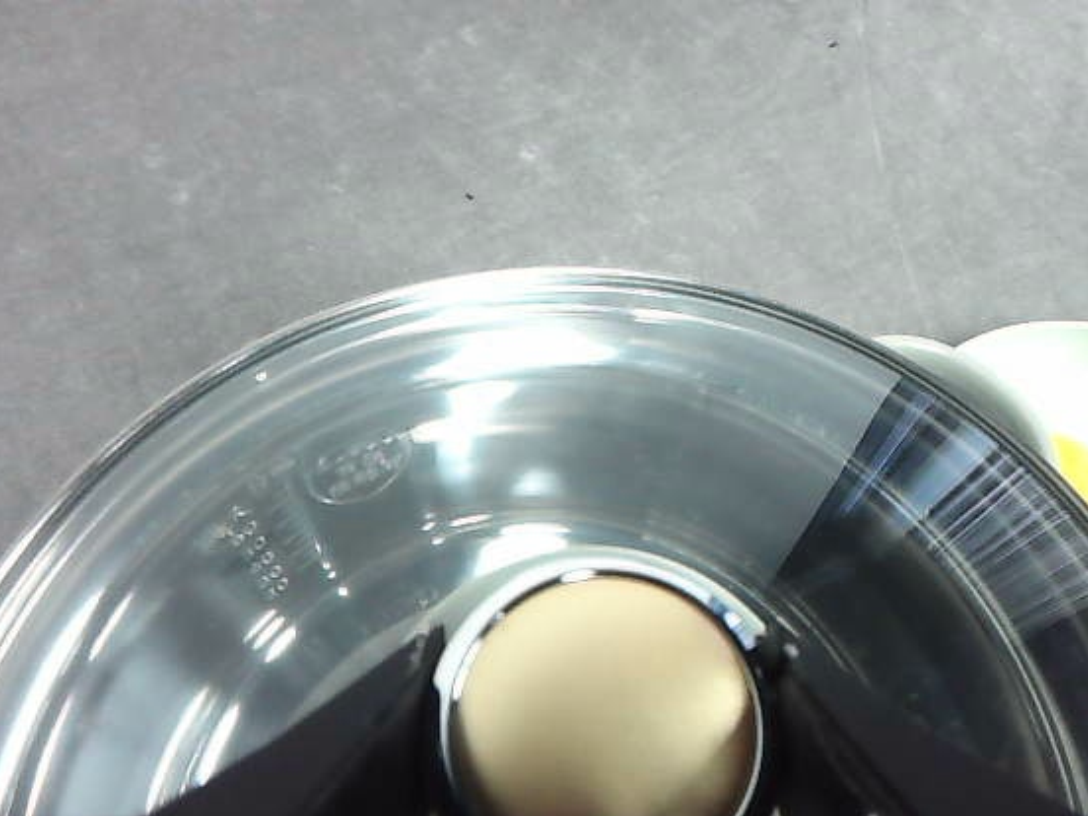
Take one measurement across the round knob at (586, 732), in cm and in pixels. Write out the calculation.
Actual size ≈ 3.7 cm
Endpoints: (452, 732), (757, 732)
Apparent size = 757 - 452 = 305 px
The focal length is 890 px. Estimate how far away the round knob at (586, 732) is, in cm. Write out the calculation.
Distance = focal length × actual size / apparent size = 890 × 3.7 / 305 = 10.8 cm
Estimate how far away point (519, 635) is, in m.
0.112
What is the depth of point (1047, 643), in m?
0.174
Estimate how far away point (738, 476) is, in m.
0.196
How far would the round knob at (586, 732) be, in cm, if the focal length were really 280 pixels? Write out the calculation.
Distance = focal length × actual size / apparent size = 280 × 3.7 / 305 = 3.4 cm
